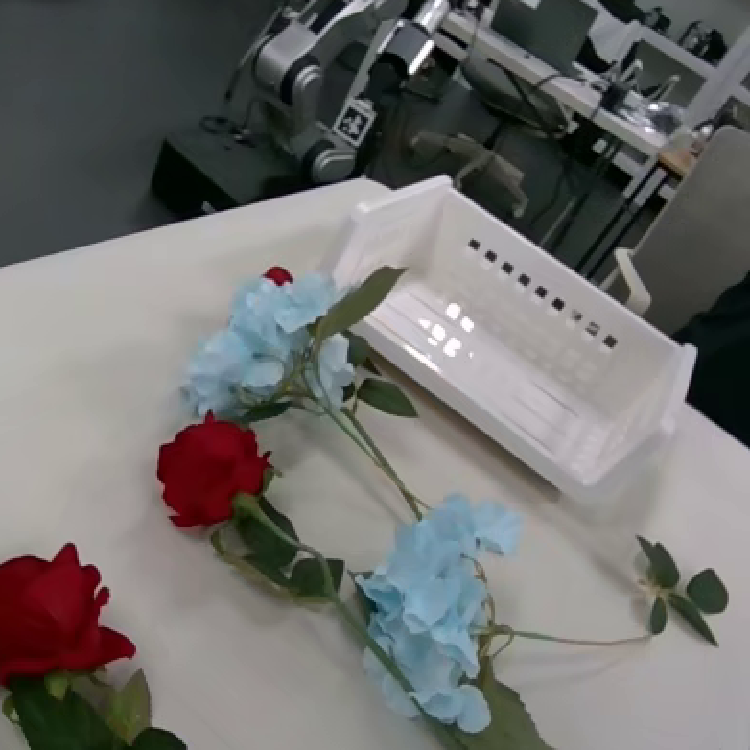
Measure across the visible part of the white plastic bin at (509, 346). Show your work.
Real span ≈ 36.1 cm
Opposite edges: (353, 223), (661, 449)
Apparent span = sqrt((661 - 353)^2 + (449 - 223)^2) = 382 px
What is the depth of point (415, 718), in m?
0.492
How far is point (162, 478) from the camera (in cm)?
50.5
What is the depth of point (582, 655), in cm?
60.2
